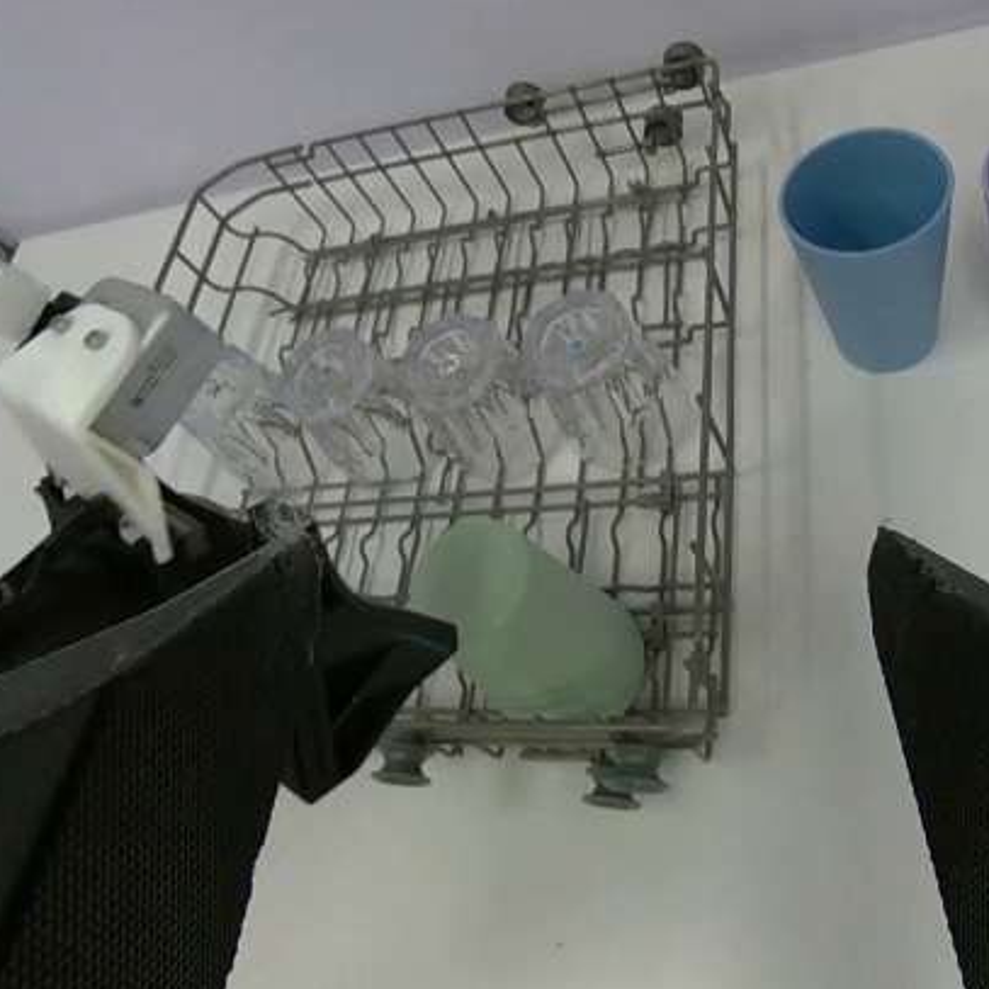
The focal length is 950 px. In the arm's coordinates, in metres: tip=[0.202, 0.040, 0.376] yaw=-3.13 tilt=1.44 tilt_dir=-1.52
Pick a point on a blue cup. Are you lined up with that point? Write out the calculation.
Blue cup: at (866, 200)
Spot straight below the gripper: (857, 860)
Error right in the image ~ 0.064 m
Error up in the image ~ 0.327 m
Image right, in the arm's axes = (cos(yaw), sin(yaw)) = (cos(-3.13), sin(-3.13)) = (-1.000, -0.012)
Image up, in the arm's axes = (-sin(yaw), cos(yaw)) = (0.012, -1.000)
Move = error right * image right + error up * image up = 0.064 * (-1.000, -0.012) + 0.327 * (0.012, -1.000) = (-0.060, -0.328) m
New position = tip + move = (0.202, 0.040) + (-0.060, -0.328) = (0.142, -0.288) m
Length of the move = sqrt((-0.060)**2 + (-0.328)**2) = 0.333 m
Lined up (within 0.02 m)? 0.333 >= 0.02, so no
